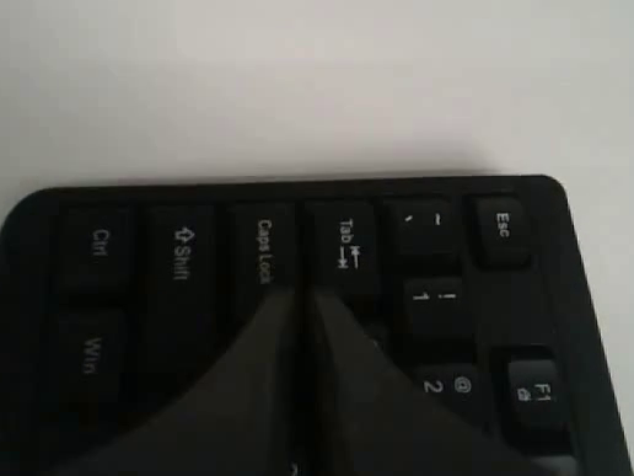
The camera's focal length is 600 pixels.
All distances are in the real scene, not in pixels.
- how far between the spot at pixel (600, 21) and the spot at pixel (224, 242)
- About 14.4 cm.
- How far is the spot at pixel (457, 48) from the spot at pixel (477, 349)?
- About 9.6 cm.
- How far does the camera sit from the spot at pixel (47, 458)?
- About 12.3 cm.
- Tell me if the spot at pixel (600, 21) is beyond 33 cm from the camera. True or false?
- False.
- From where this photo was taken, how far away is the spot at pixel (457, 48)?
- About 18.7 cm.
